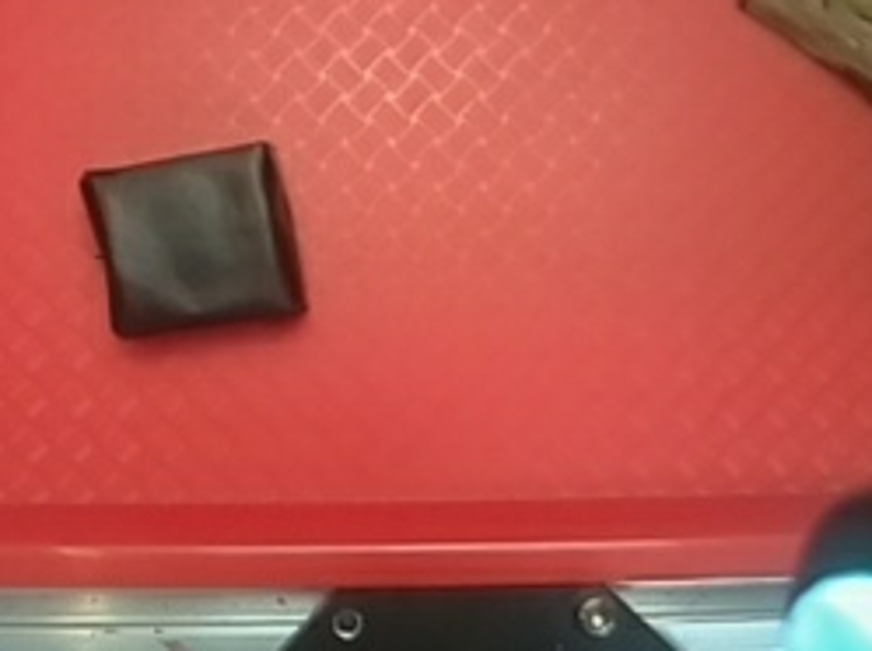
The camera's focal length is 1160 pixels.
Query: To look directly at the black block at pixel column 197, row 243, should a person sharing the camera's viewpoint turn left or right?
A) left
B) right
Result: A)
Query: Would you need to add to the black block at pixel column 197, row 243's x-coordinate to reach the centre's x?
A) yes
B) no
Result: A)
